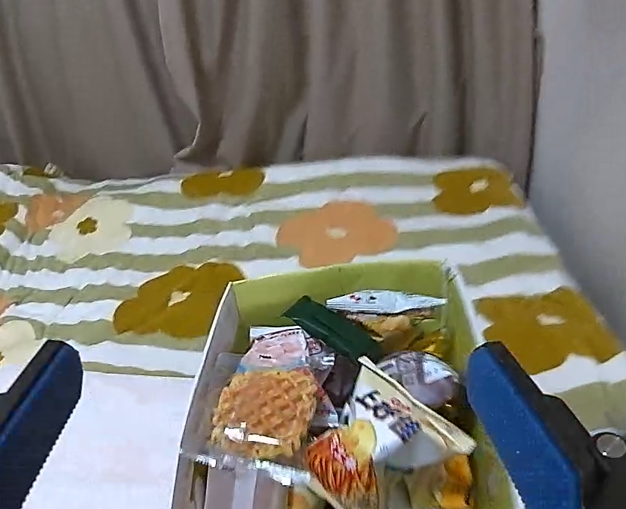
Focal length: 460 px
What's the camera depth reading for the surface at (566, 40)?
1025 millimeters
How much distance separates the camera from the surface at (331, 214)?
1188 millimeters
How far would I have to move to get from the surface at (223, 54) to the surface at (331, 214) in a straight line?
641 millimeters
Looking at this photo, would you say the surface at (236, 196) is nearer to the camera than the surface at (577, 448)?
No
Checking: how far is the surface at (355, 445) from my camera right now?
293 millimeters
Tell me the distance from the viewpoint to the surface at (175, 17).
1177 millimeters
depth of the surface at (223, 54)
1344 millimeters
